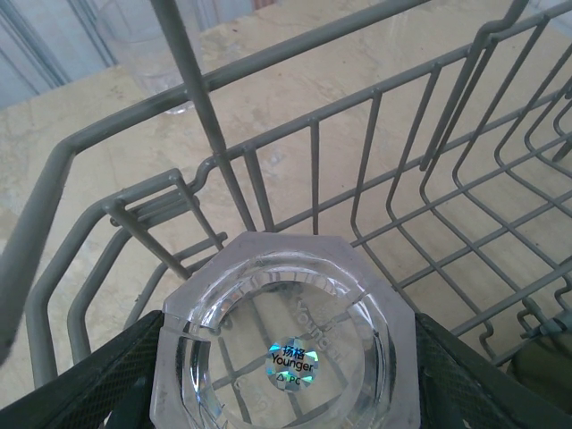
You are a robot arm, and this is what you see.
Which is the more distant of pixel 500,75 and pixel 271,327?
pixel 500,75
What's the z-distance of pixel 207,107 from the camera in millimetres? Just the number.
95
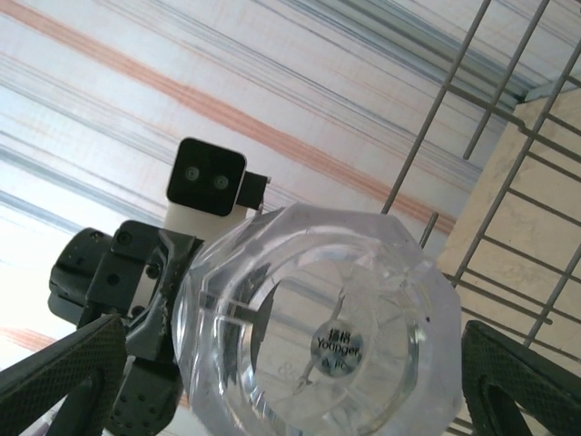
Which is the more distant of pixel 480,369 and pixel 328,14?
pixel 328,14
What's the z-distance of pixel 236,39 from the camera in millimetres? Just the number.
609
